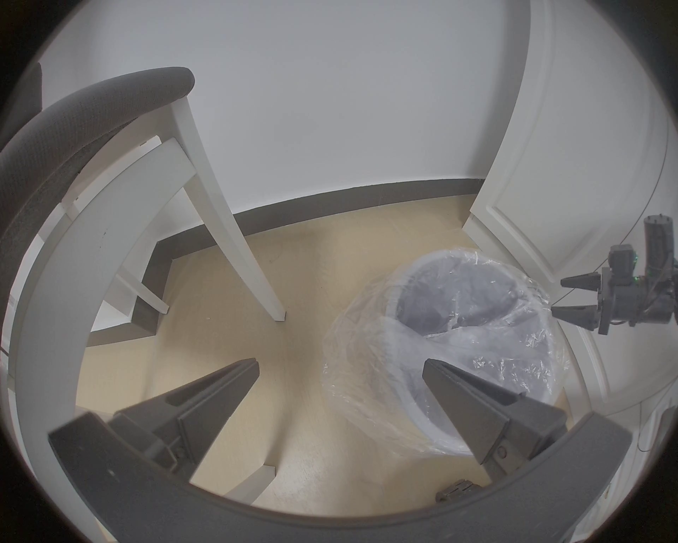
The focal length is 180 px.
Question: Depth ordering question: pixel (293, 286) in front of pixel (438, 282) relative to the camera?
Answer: No.

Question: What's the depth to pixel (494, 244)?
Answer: 476 millimeters.

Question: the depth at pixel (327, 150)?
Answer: 455 millimeters.

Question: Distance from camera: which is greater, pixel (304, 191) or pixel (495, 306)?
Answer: Pixel (304, 191).

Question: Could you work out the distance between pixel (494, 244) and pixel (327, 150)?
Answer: 593 millimeters.

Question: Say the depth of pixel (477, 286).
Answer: 218 millimeters.

